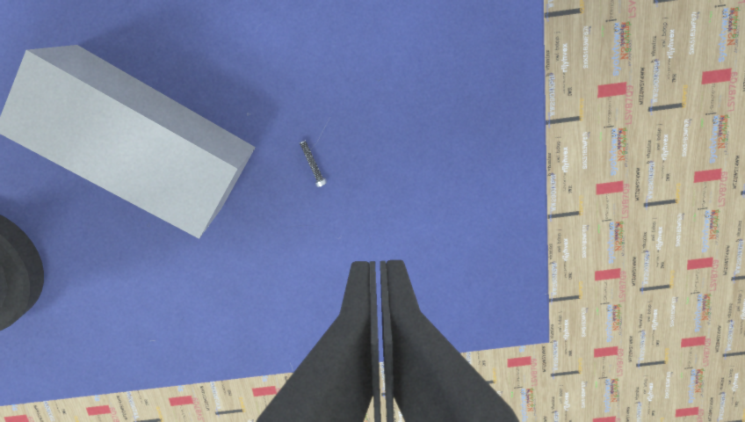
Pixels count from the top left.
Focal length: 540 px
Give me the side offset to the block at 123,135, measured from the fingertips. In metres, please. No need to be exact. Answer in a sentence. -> The lateral shift required before the jaws line up with the block at 123,135 is 0.13 metres to the left.
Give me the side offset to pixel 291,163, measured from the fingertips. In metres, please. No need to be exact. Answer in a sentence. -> The lateral shift required before the jaws line up with pixel 291,163 is 0.05 metres to the left.
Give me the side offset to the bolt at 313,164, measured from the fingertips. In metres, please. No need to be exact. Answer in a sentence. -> The lateral shift required before the jaws line up with the bolt at 313,164 is 0.04 metres to the left.
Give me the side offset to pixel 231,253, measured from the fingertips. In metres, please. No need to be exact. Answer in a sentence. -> The lateral shift required before the jaws line up with pixel 231,253 is 0.10 metres to the left.
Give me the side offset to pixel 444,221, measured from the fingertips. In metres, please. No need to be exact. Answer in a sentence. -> The lateral shift required before the jaws line up with pixel 444,221 is 0.05 metres to the right.
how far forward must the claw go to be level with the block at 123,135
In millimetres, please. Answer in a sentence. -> The along-axis distance from the fingertips to the block at 123,135 works out to 171 millimetres.
